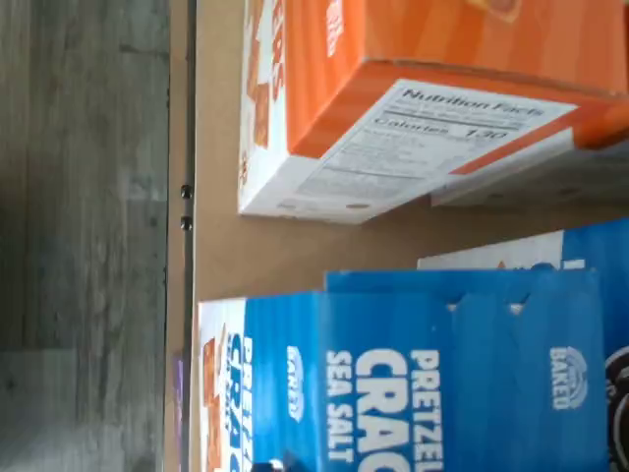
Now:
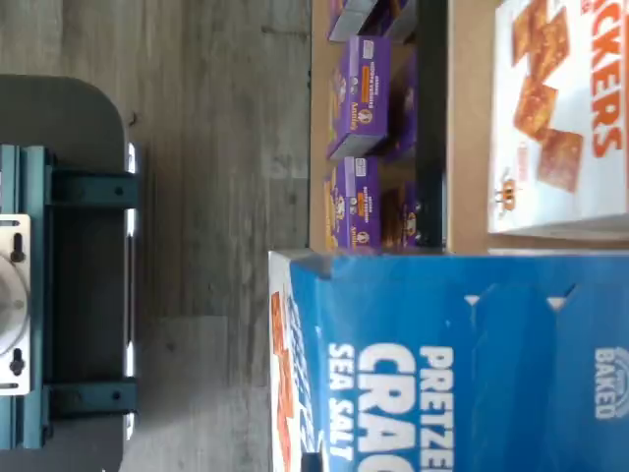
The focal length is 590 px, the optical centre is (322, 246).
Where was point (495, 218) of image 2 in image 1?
[240, 196]
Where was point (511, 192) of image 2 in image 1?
[245, 164]
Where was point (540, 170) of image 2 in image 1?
[255, 132]
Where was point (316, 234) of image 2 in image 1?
[177, 259]
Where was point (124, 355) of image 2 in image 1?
out of view
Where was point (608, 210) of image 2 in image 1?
[280, 157]
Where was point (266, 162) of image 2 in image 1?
[124, 184]
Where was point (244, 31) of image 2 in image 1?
[100, 49]
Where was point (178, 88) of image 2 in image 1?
[25, 105]
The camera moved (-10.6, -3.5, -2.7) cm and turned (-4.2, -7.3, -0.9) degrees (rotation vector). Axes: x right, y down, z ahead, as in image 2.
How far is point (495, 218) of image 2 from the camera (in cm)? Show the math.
In image 1: (240, 196)
Lens distortion: small
With the camera's turn undone = (240, 196) rotated by (4.2, 7.3, 0.9) degrees = (316, 152)
Shift in x = 316 - 495 = -179 px
Pixels from centre = 316 - 322 = -6 px
Depth = (focal length · move right - pixels from centre · move ahead) / shift = (590 · (-10.6) - (-6) · (-2.7)) / (-179) = (-6254 - 16.2) / (-179) = -6270.2 / (-179) = 35.0 cm
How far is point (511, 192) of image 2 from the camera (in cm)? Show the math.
In image 1: (245, 164)
Lens distortion: small
With the camera's turn undone = (245, 164) rotated by (4.2, 7.3, 0.9) degrees = (322, 120)
Shift in x = 322 - 511 = -189 px
Pixels from centre = 322 - 322 = 0 px
Depth = (focal length · move right - pixels from centre · move ahead) / shift = (590 · (-10.6) - 0 · (-2.7)) / (-189) = (-6254 - 0) / (-189) = -6254 / (-189) = 33.1 cm
